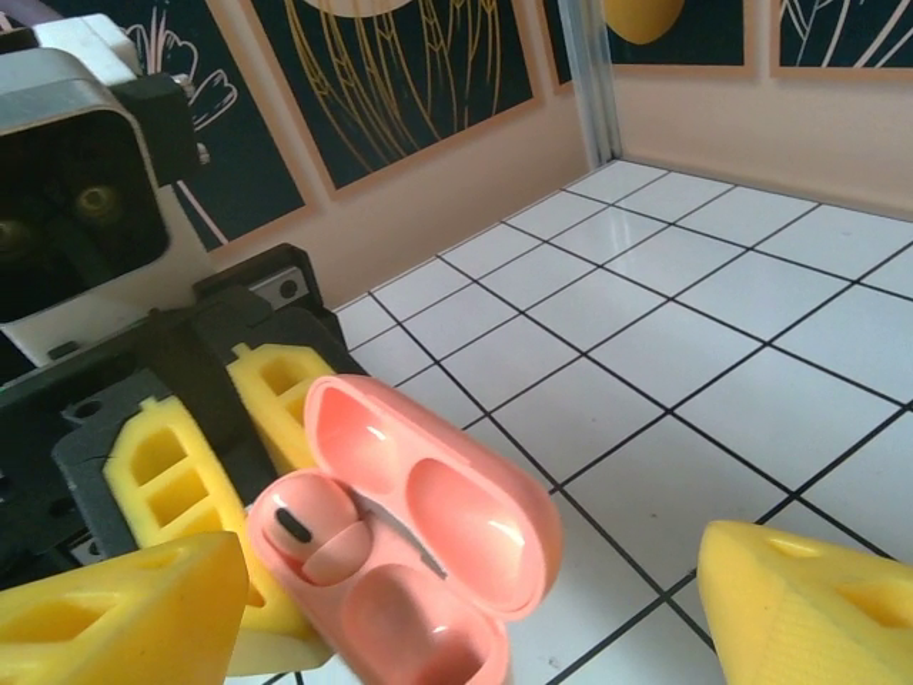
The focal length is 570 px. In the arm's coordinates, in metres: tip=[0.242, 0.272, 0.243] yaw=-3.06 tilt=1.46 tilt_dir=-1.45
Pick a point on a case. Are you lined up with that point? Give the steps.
Case: pixel (393, 621)
Where the gripper would land if lowered vertically: (468, 556)
Offset right in the image: about -0.016 m
Offset up in the image: about -0.005 m
Image right, in the arm's axes = (cos(yaw), sin(yaw)) = (cos(-3.06), sin(-3.06)) = (-0.997, -0.082)
Image up, in the arm's axes = (-sin(yaw), cos(yaw)) = (0.082, -0.997)
Move = offset right * image right + offset up * image up = -0.016 * (-0.997, -0.082) + (-0.005) * (0.082, -0.997) = (0.016, 0.006) m
Target = tip + move = (0.242, 0.272) + (0.016, 0.006) = (0.258, 0.278) m
Length of the move = sqrt(0.016^2 + 0.006^2) = 0.017 m
Lined up (within 0.02 m)? 0.017 < 0.02, so yes
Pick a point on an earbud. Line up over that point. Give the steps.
Earbud: pixel (307, 531)
Where the gripper would land if lowered vertically: (468, 556)
Offset right in the image: about -0.029 m
Offset up in the image: about 0.008 m
Image right, in the arm's axes = (cos(yaw), sin(yaw)) = (cos(-3.06), sin(-3.06)) = (-0.997, -0.082)
Image up, in the arm's axes = (-sin(yaw), cos(yaw)) = (0.082, -0.997)
Move = offset right * image right + offset up * image up = -0.029 * (-0.997, -0.082) + 0.008 * (0.082, -0.997) = (0.030, -0.006) m
Target = tip + move = (0.242, 0.272) + (0.030, -0.006) = (0.272, 0.266) m
Length of the move = sqrt(0.030^2 + (-0.006)^2) = 0.031 m
Lined up to begin with (within 0.02 m)? 0.031 >= 0.02, so no
